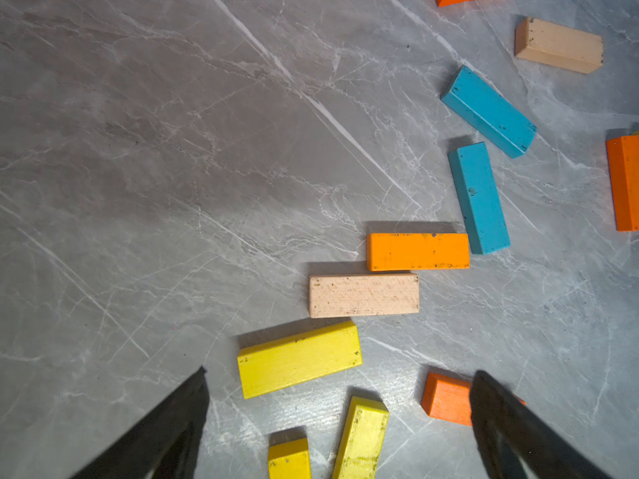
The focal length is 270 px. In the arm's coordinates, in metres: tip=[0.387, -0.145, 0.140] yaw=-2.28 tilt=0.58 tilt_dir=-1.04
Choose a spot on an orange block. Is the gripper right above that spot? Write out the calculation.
Orange block: pixel (631, 195)
Spot straight below the gripper: (312, 318)
Gap right in the picture ≈ 0.315 m
Gap up in the picture ≈ 0.096 m
Picture right, in the arm's axes = (cos(yaw), sin(yaw)) = (cos(-2.28), sin(-2.28)) = (-0.651, -0.759)
Picture up, in the arm's axes = (-sin(yaw), cos(yaw)) = (0.759, -0.651)
Move = gap right × picture right + gap up × picture up = 0.315 × (-0.651, -0.759) + 0.096 × (0.759, -0.651) = (-0.132, -0.302) m
Target = tip + move = (0.387, -0.145) + (-0.132, -0.302) = (0.255, -0.447) m
Distance to move = √((-0.132)² + (-0.302)²) = 0.330 m
Lined up (within 0.02 m)? 0.330 ≥ 0.02, so no
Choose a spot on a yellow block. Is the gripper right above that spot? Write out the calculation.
Yellow block: pixel (290, 361)
Spot straight below the gripper: (312, 318)
Gap right in the picture ≈ -0.016 m
Gap up in the picture ≈ -0.028 m
Picture right, in the arm's axes = (cos(yaw), sin(yaw)) = (cos(-2.28), sin(-2.28)) = (-0.651, -0.759)
Picture up, in the arm's axes = (-sin(yaw), cos(yaw)) = (0.759, -0.651)
Move = gap right × picture right + gap up × picture up = -0.016 × (-0.651, -0.759) + (-0.028) × (0.759, -0.651) = (-0.011, 0.030) m
Target = tip + move = (0.387, -0.145) + (-0.011, 0.030) = (0.376, -0.115) m
Distance to move = √((-0.011)² + 0.030²) = 0.032 m
Lined up (within 0.02 m)? 0.032 ≥ 0.02, so no
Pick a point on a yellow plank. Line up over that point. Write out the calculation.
Yellow plank: pixel (290, 456)
Spot straight below the gripper: (312, 318)
Gap right in the picture ≈ -0.015 m
Gap up in the picture ≈ -0.090 m
Picture right, in the arm's axes = (cos(yaw), sin(yaw)) = (cos(-2.28), sin(-2.28)) = (-0.651, -0.759)
Picture up, in the arm's axes = (-sin(yaw), cos(yaw)) = (0.759, -0.651)
Move = gap right × picture right + gap up × picture up = -0.015 × (-0.651, -0.759) + (-0.090) × (0.759, -0.651) = (-0.059, 0.070) m
Target = tip + move = (0.387, -0.145) + (-0.059, 0.070) = (0.328, -0.075) m
Distance to move = √((-0.059)² + 0.070²) = 0.092 m
Lined up before the move (within 0.02 m)? 0.092 ≥ 0.02, so no
